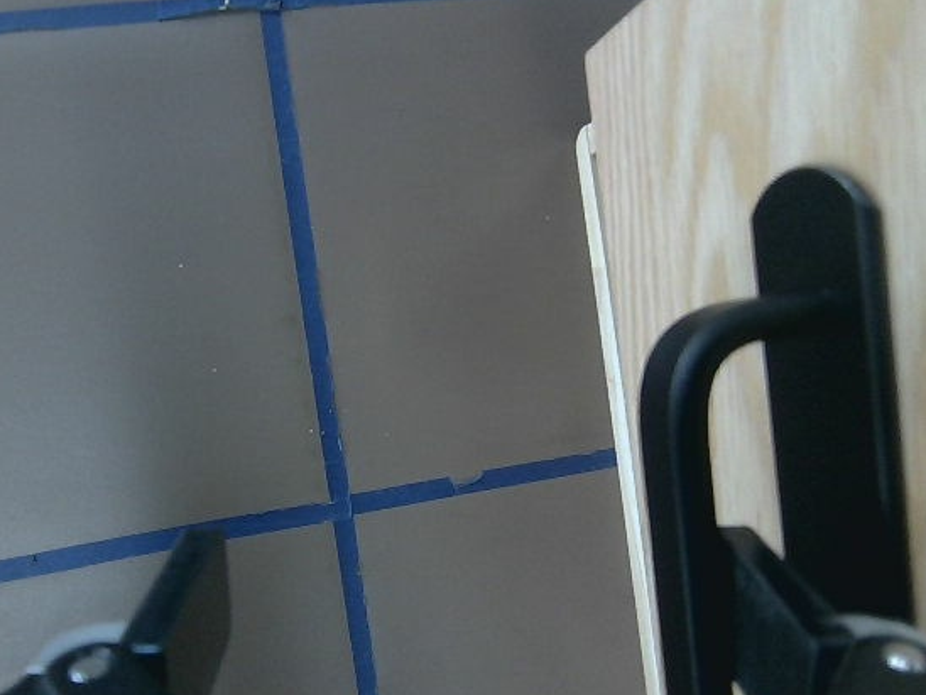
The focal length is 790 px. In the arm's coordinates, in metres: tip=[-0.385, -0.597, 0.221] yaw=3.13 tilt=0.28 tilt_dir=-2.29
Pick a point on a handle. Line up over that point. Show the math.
Handle: pixel (680, 514)
Where the gripper would land: (358, 445)
Offset right in the image: about 0.033 m
Offset up in the image: about 0.011 m (measured in the arm's xy plane; from this camera angle, the point appears below the landing spot)
Image right, in the arm's axes = (cos(yaw), sin(yaw)) = (cos(3.13), sin(3.13)) = (-1.000, 0.012)
Image up, in the arm's axes = (-sin(yaw), cos(yaw)) = (-0.012, -1.000)
Move = offset right * image right + offset up * image up = 0.033 * (-1.000, 0.012) + 0.011 * (-0.012, -1.000) = (-0.033, -0.011) m
Target = tip + move = (-0.385, -0.597) + (-0.033, -0.011) = (-0.418, -0.608) m
Length of the move = sqrt((-0.033)^2 + (-0.011)^2) = 0.035 m
Lined up before moving (within 0.02 m)? 0.035 >= 0.02, so no
